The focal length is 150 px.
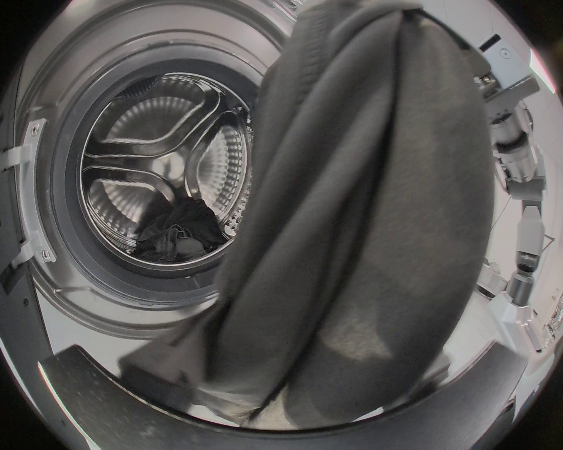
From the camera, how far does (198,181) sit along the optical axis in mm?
388

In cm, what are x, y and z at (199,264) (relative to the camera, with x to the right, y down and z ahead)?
(-15.1, 7.3, 25.5)

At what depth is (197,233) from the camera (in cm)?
33.5

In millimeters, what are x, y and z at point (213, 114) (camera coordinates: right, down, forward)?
(-191, -308, 344)

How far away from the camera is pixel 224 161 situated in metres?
0.444

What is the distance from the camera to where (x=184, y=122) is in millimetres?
299

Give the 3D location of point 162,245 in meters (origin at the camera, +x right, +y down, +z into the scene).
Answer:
(-0.225, 0.040, 0.239)

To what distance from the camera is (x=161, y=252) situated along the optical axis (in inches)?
9.24

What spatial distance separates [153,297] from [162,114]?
0.400m

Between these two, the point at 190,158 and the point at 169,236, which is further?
the point at 190,158

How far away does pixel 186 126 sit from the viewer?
0.306 meters

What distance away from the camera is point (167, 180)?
1.062 feet

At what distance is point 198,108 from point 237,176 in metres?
0.241

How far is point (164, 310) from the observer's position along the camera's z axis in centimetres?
16.0

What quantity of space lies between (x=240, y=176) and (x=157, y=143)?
10.63 inches

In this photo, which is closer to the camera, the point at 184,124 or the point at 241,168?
the point at 184,124

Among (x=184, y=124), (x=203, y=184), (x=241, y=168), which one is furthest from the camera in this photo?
(x=241, y=168)

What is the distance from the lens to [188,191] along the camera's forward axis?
1.221 feet

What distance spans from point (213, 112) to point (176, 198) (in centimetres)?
26.0

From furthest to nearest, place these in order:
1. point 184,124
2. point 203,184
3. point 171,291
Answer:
point 203,184 → point 184,124 → point 171,291

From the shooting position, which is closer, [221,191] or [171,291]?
[171,291]

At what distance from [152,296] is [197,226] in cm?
22.6

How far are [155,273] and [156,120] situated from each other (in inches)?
13.76
